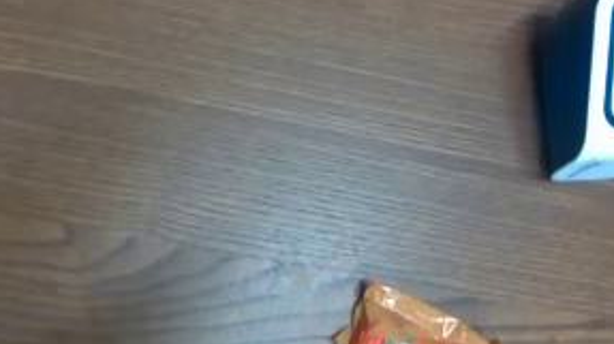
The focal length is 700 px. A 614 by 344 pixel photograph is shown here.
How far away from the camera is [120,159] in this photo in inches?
16.88

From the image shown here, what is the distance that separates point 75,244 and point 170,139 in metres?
0.086

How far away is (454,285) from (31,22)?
0.318 m

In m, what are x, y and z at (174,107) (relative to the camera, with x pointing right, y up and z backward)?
(-0.084, 0.040, -0.442)

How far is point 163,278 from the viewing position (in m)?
0.421

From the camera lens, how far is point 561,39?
18.37 inches

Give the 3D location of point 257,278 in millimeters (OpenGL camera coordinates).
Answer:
(-31, -68, -434)

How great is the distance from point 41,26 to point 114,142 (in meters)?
0.085

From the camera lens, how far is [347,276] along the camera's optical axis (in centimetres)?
44.6

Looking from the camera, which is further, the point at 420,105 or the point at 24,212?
the point at 420,105

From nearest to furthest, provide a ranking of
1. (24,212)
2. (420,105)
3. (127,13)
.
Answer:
(24,212) < (127,13) < (420,105)

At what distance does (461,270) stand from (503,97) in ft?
0.417

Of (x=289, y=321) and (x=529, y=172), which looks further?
(x=529, y=172)

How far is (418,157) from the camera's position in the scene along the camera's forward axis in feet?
1.544

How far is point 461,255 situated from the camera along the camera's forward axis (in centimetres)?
46.5

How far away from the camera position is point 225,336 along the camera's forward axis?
1.389 ft

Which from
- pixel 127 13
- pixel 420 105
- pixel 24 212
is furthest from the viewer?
pixel 420 105

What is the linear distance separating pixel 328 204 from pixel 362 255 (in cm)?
4.0

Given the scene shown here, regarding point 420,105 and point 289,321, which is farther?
point 420,105

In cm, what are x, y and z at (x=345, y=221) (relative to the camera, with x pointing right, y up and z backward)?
(2.5, -3.3, -45.2)

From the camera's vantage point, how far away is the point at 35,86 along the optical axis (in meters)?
0.426

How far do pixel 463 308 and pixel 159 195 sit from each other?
0.694ft

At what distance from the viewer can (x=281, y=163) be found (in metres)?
0.450
